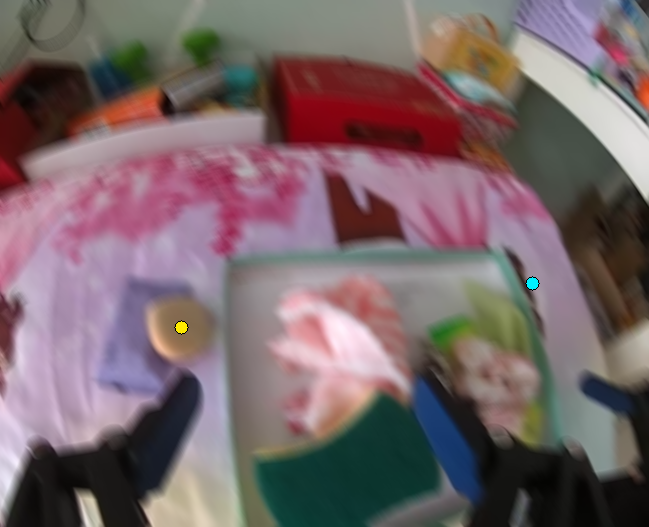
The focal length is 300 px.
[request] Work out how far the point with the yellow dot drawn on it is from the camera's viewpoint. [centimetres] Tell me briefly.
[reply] Roughly 19.5 cm from the viewpoint.
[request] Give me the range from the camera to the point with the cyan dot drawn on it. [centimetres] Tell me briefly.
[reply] It's 31.4 cm away.
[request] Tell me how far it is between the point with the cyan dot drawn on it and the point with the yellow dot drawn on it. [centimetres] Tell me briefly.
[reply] I'd say 39.1 cm.
